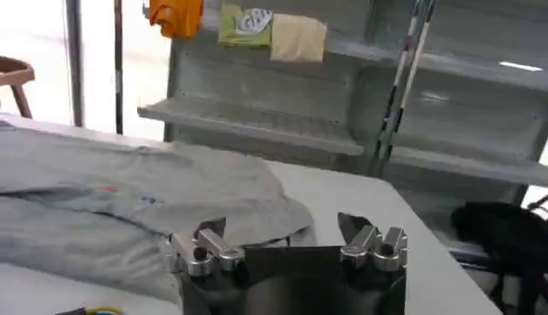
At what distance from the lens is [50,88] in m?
1.740

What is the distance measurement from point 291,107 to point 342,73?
11.66 inches

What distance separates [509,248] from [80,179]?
137.4 centimetres

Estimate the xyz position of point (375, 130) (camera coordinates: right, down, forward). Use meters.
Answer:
(0.414, -0.137, 1.196)

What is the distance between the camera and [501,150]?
1.423m

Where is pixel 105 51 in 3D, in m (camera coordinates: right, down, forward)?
(-0.993, -0.643, 1.626)

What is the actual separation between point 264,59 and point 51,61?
4.385ft

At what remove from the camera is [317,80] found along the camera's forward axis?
4.535 ft

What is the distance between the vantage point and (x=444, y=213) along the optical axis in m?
1.477

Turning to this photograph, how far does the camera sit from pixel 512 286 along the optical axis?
107.6 centimetres

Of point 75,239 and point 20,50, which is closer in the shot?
point 75,239

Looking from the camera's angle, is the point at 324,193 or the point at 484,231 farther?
the point at 484,231

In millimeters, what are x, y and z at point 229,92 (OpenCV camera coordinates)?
(-238, -355, 1423)

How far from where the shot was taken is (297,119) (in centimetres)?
136.3

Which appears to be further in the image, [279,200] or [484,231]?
[484,231]

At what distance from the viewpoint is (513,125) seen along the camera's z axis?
4.524 feet

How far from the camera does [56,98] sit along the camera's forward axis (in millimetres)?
1757

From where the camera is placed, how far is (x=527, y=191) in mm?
1477

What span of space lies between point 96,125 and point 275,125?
1271 mm

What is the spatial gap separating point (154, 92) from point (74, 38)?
21.26 inches

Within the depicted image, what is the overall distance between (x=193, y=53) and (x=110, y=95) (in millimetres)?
701

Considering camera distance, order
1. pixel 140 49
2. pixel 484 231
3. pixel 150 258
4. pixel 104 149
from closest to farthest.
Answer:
pixel 150 258 < pixel 104 149 < pixel 484 231 < pixel 140 49

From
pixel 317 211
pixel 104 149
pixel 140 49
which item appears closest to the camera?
pixel 317 211
